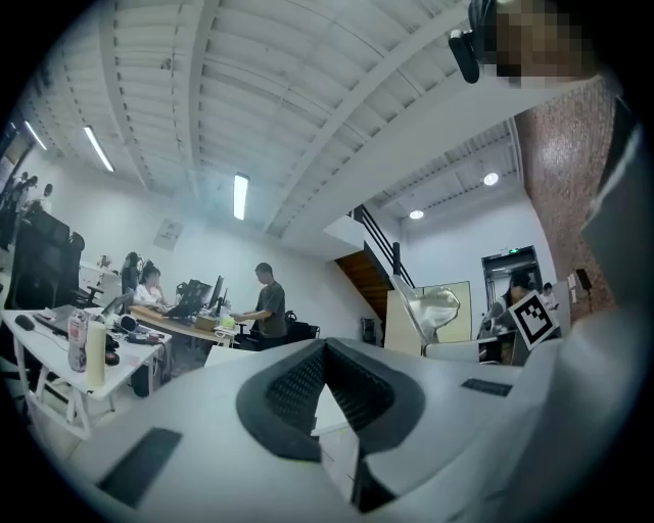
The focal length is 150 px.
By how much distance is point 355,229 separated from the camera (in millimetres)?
3978

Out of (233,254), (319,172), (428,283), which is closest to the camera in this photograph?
(319,172)

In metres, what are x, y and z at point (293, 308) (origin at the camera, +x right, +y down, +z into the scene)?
(-1.066, 1.394, 4.430)

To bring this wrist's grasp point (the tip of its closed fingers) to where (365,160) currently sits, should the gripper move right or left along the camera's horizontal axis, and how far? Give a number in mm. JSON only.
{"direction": "right", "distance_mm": 470}

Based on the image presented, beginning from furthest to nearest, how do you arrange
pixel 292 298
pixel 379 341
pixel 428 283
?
pixel 428 283
pixel 379 341
pixel 292 298

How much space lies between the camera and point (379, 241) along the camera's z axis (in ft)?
16.229

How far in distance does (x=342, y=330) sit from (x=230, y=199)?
535.1 cm

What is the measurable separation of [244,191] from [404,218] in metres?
9.536

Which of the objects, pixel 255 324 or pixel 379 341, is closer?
pixel 255 324

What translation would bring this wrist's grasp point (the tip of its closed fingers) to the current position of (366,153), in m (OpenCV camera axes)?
(0.479, -1.498, 1.662)

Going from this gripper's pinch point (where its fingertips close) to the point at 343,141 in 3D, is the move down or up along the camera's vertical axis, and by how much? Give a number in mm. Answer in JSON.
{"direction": "up", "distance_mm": 1734}

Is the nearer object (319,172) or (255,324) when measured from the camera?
(319,172)

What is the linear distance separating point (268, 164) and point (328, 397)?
10.114 ft

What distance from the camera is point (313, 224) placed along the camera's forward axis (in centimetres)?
323.8

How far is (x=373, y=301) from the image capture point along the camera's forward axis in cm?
615.8

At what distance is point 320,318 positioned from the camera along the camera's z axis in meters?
4.875

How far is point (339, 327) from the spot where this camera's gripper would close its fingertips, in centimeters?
562.3

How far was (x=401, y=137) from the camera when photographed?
135.3 cm

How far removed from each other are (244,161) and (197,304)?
2.402 m

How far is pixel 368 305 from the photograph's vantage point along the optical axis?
6375 mm

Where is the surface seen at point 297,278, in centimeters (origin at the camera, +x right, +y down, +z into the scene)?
(-99.0, 50.1, 474.5)

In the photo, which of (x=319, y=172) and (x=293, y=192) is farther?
(x=293, y=192)

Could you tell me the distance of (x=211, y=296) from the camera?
160.7 centimetres

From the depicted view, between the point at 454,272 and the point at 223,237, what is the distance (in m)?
8.971

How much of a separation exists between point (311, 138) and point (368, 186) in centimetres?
106.4

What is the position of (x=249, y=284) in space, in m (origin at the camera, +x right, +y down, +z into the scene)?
(-2.132, 0.592, 3.840)

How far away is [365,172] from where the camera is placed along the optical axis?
75.21 inches
